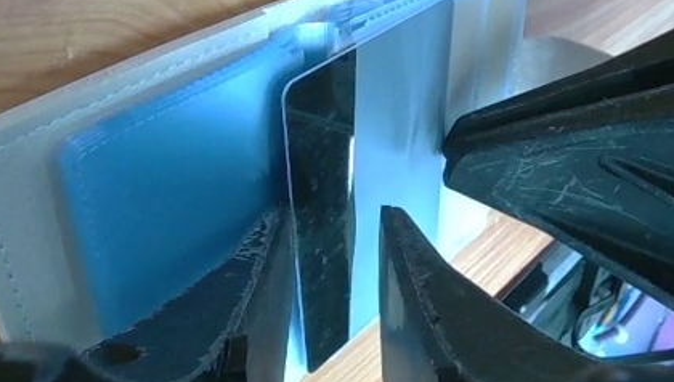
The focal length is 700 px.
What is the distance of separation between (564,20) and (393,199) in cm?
10.6

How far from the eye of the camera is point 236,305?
0.303 feet

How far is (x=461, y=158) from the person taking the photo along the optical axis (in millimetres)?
163

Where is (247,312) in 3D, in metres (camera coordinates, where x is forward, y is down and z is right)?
(0.091, 0.015, -0.011)

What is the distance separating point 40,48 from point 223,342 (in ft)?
0.17

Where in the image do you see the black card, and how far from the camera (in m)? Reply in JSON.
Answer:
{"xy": [321, 135], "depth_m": 0.145}

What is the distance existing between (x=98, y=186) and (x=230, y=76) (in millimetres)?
30

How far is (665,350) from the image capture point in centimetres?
50.2

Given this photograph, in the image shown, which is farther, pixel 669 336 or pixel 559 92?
pixel 669 336

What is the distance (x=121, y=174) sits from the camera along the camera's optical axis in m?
0.11

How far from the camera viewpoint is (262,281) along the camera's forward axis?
0.10 meters

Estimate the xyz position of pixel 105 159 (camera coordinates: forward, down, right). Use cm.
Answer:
(10.9, -0.5, -3.7)

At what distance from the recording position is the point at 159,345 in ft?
0.26

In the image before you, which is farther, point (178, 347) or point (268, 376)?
point (268, 376)

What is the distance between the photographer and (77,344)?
0.12 metres

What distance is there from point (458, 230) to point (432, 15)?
8.6 cm

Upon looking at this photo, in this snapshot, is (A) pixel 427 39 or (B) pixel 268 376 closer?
(B) pixel 268 376

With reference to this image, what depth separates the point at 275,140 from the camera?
0.450 feet
